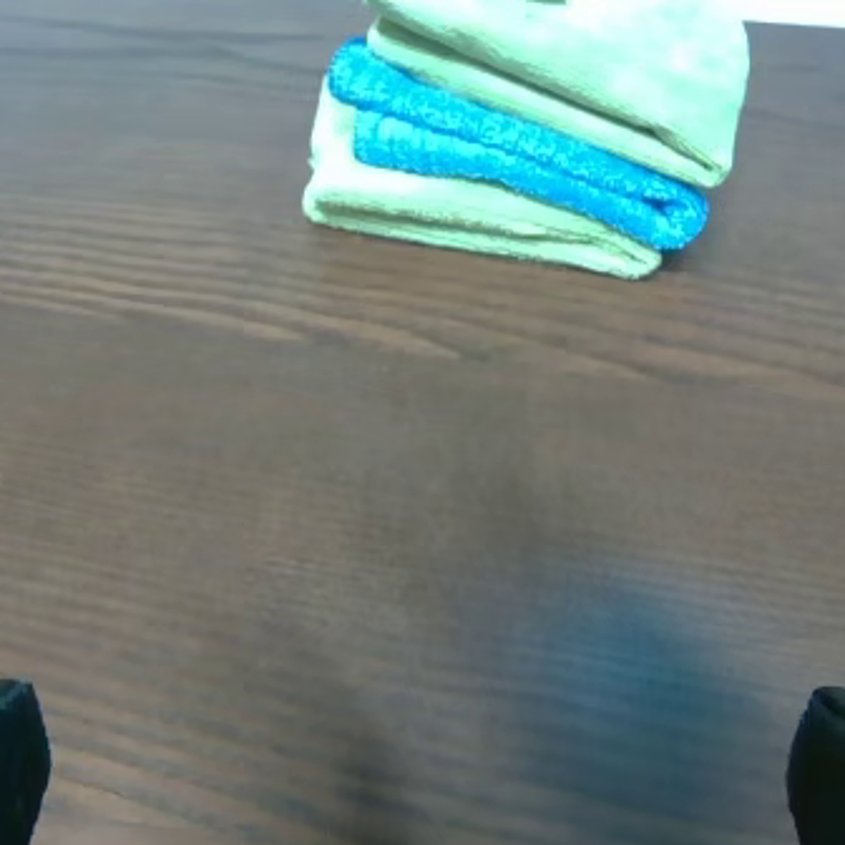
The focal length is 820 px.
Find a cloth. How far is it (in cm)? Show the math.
Position in the image: (431, 134)
Edges: (330, 87), (686, 245)
Span in pixels = sqrt((686 - 330)^2 + (245 - 87)^2) = 389 px
Actual span ≈ 15.5 cm
Distance = focal length * actual span / span in pixels = 820 * 15.5 / 389 = 32.7 cm
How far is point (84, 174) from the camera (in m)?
0.406
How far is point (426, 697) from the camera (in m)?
0.227
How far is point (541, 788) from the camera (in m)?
0.211
